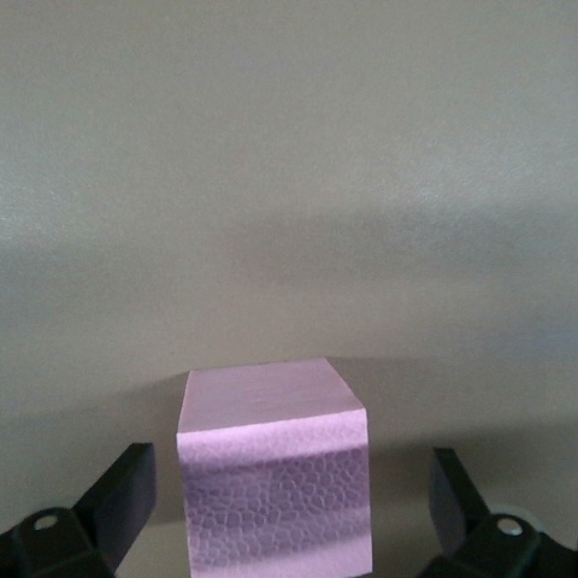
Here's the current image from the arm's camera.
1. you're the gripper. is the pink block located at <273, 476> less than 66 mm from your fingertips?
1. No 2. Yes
2
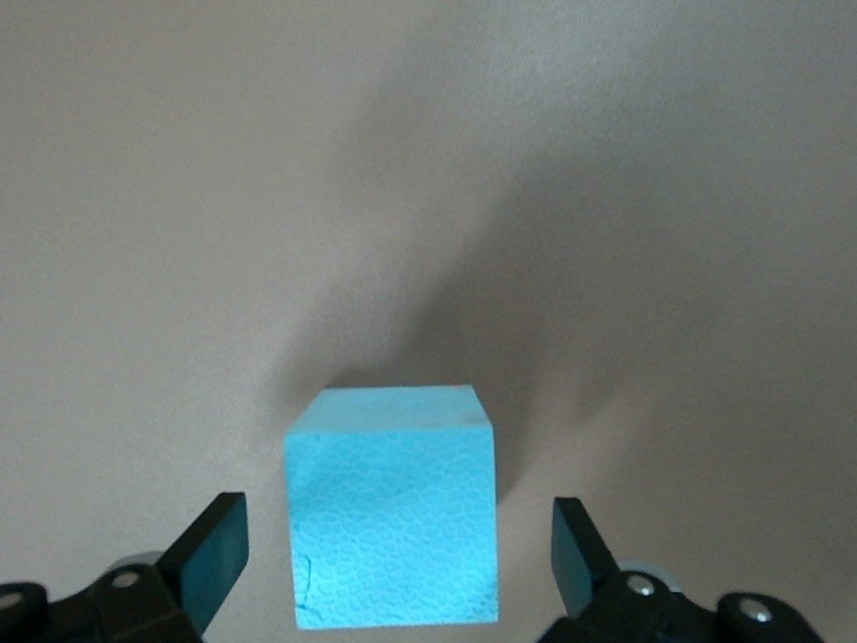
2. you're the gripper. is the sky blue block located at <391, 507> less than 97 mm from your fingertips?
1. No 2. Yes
2
